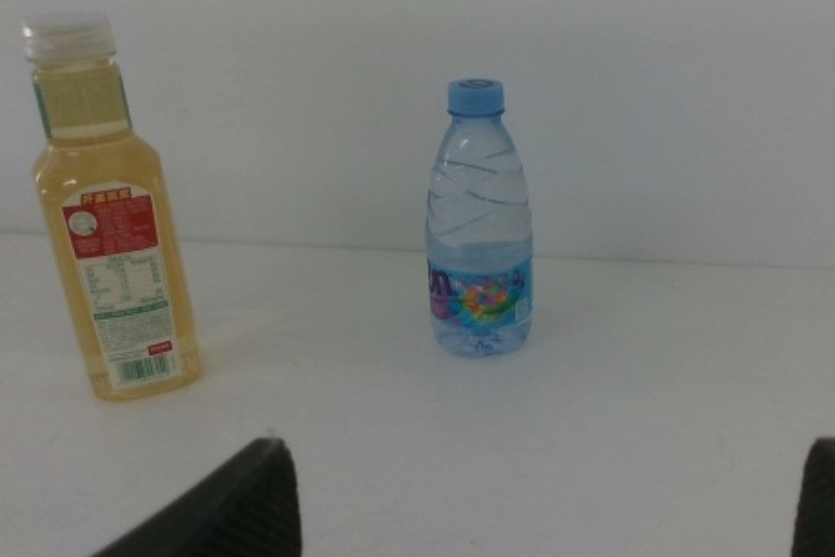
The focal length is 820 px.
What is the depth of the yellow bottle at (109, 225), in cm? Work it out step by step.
True size ≈ 20.3 cm
Opposite edges: (64, 22), (147, 396)
Size in pixels = sqrt((147 - 64)^2 + (396 - 22)^2) = 383 px
Distance = focal length * true size / size in pixels = 820 * 20.3 / 383 = 43.5 cm
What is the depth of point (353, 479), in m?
0.404
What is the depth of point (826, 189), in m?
0.597
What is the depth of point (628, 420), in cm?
45.1
